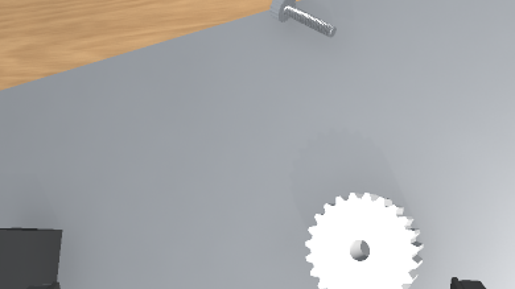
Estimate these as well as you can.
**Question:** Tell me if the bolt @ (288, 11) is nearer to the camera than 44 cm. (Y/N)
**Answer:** Y

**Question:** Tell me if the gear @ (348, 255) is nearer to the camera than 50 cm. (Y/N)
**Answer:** Y

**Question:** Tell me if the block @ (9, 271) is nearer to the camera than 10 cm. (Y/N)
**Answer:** N

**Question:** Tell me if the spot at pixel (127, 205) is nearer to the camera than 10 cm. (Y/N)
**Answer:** N

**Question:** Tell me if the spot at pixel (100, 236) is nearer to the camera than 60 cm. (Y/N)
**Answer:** Y

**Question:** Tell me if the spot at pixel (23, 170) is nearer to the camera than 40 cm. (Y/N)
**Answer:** Y

